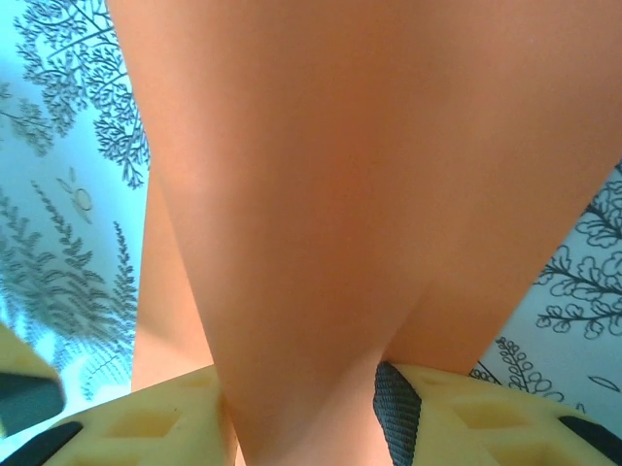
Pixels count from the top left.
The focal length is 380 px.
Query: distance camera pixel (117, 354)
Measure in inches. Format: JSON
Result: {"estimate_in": 5.7}
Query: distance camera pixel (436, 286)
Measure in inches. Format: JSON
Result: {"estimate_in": 3.1}
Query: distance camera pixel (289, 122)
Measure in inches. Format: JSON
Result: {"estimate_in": 2.9}
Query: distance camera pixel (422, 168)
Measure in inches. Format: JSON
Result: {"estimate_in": 2.9}
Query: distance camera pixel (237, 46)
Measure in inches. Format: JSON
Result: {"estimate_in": 2.7}
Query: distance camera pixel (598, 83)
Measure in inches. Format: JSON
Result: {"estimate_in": 2.2}
